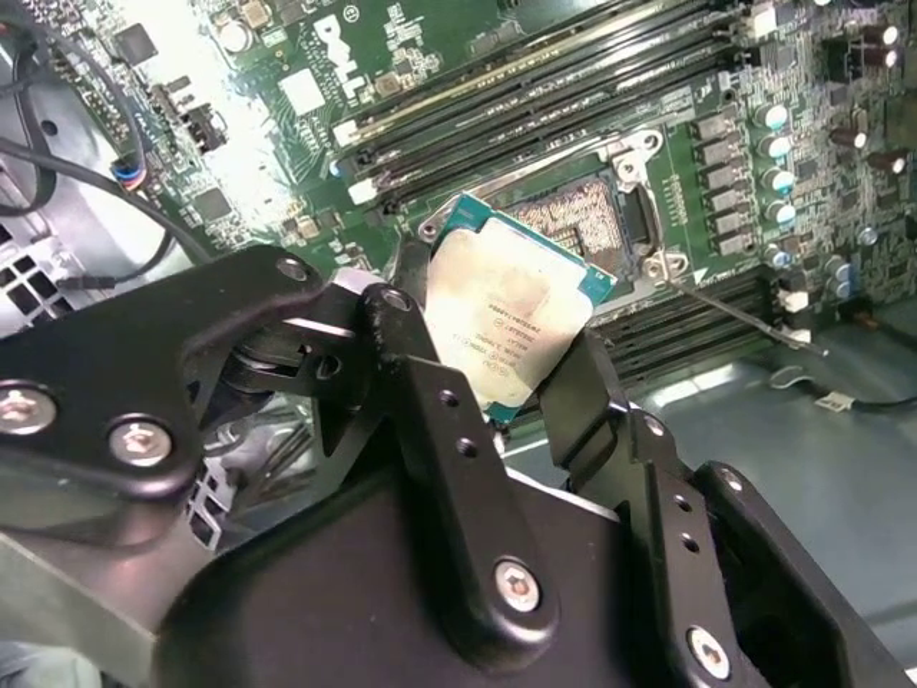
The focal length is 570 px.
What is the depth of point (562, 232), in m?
0.239
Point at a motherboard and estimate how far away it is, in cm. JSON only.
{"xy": [714, 146], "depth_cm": 22.0}
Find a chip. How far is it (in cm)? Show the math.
Position in the image: (135, 46)
Edges: (118, 53), (150, 37)
Span in the image = √((150 - 118)² + (53 - 37)²) = 36 px
Physical span ≈ 1.3 cm
Depth = focal length × physical span / span in the image = 570 × 1.3 / 36 = 20.6 cm
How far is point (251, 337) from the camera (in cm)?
9.9
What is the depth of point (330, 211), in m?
0.230
